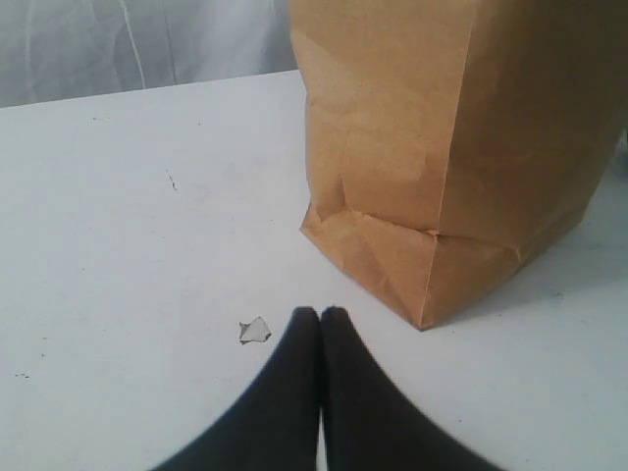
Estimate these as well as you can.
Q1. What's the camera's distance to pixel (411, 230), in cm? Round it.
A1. 30

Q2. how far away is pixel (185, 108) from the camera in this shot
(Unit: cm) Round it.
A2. 61

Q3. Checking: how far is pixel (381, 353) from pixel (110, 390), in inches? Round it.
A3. 6

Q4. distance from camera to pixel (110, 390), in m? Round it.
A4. 0.28

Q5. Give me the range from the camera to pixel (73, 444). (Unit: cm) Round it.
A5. 25

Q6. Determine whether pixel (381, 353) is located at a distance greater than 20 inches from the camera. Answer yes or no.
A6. No.

